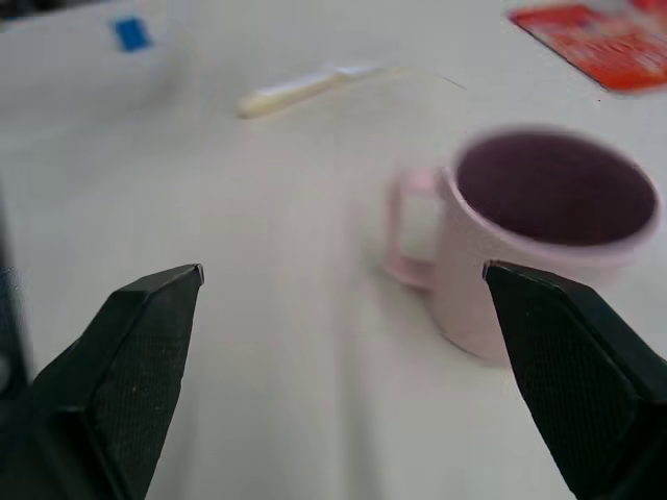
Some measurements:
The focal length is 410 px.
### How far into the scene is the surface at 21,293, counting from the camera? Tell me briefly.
In this image, the depth of the surface at 21,293 is roughly 27.6 centimetres.

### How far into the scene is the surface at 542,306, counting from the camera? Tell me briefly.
In this image, the depth of the surface at 542,306 is roughly 7.7 centimetres.

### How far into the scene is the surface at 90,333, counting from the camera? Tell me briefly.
In this image, the depth of the surface at 90,333 is roughly 6.4 centimetres.

